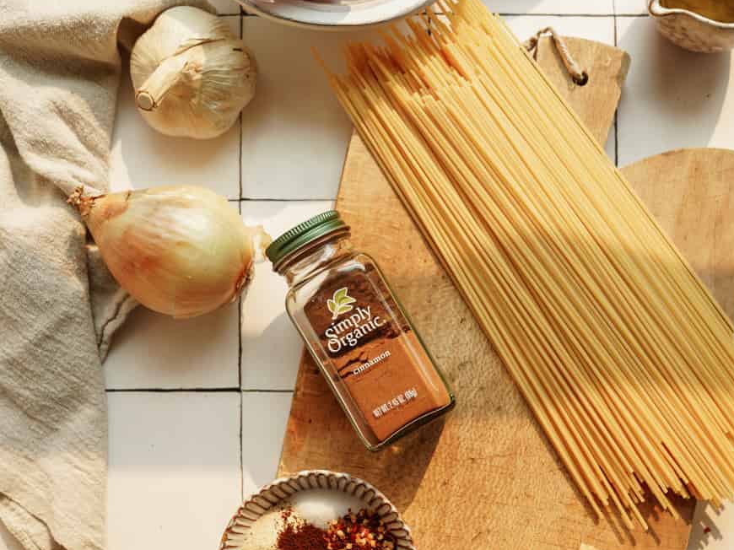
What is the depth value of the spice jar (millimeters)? 594
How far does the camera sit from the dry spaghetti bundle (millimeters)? 621
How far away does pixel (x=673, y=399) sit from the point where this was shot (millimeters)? 623
